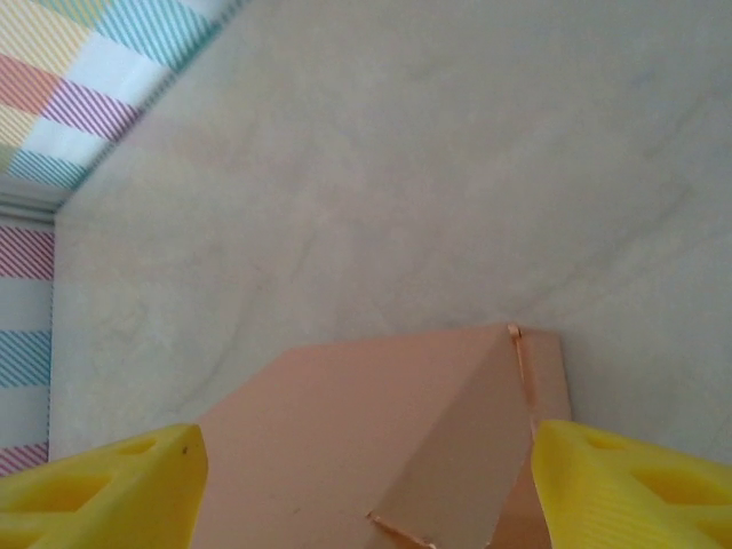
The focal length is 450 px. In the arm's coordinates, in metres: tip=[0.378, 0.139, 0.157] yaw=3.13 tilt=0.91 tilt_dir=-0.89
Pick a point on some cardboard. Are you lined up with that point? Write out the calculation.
Cardboard: pixel (384, 443)
Going straight down, the gripper lands at: (554, 404)
Error right in the picture ≈ -0.025 m
Error up in the picture ≈ -0.007 m
Picture right, in the arm's axes = (cos(yaw), sin(yaw)) = (cos(3.13), sin(3.13)) = (-1.000, 0.012)
Picture up, in the arm's axes = (-sin(yaw), cos(yaw)) = (-0.012, -1.000)
Move = error right × picture right + error up × picture up = -0.025 × (-1.000, 0.012) + (-0.007) × (-0.012, -1.000) = (0.025, 0.007) m
Target = tip + move = (0.378, 0.139) + (0.025, 0.007) = (0.403, 0.146) m
Distance to move = √(0.025² + 0.007²) = 0.026 m
Lined up (within 0.02 m)? 0.026 ≥ 0.02, so no
